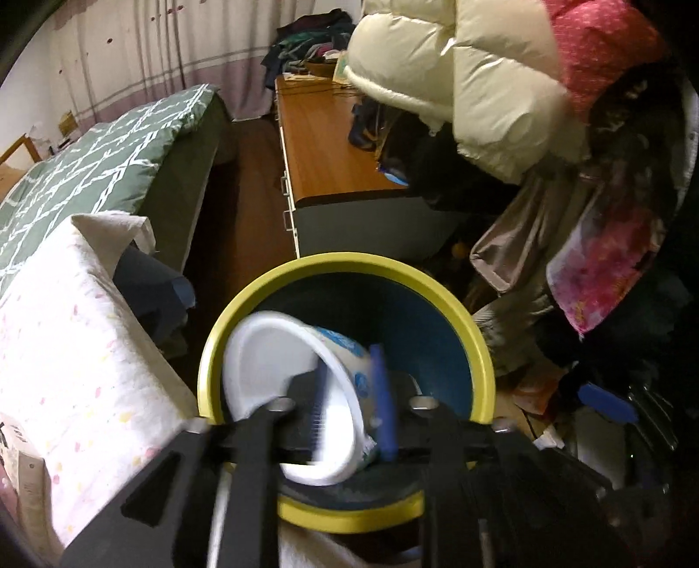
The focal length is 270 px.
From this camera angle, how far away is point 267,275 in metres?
0.24

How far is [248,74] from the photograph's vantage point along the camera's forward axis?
1852 mm

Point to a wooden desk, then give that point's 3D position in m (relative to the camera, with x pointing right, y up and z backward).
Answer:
(323, 153), at (-0.059, 0.353, -0.642)

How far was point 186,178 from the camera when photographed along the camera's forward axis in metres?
0.92

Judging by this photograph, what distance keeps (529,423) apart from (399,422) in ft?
2.35

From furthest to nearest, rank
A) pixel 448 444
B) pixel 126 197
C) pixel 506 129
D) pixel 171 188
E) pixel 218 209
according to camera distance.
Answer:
pixel 218 209 > pixel 171 188 > pixel 126 197 > pixel 506 129 > pixel 448 444

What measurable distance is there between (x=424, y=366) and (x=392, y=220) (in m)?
0.41

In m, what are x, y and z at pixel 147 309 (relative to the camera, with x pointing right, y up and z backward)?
(-0.357, -0.038, -0.386)

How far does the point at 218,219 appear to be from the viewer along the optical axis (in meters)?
1.39

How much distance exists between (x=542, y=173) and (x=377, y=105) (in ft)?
1.59

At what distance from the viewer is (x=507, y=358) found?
418 mm

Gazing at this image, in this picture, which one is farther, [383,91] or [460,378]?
[383,91]

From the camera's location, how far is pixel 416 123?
0.43 metres

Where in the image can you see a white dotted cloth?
(66, 350)

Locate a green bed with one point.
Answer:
(96, 162)

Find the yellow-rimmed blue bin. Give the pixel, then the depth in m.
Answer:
(441, 297), 0.236 m

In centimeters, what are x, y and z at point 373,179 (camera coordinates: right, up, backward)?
(6.0, 24.5, -57.0)

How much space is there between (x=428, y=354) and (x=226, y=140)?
2.01 m

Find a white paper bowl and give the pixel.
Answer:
(280, 385)

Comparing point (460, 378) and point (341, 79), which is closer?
point (460, 378)

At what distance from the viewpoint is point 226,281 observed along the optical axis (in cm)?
114.7

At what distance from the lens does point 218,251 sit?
1250 millimetres
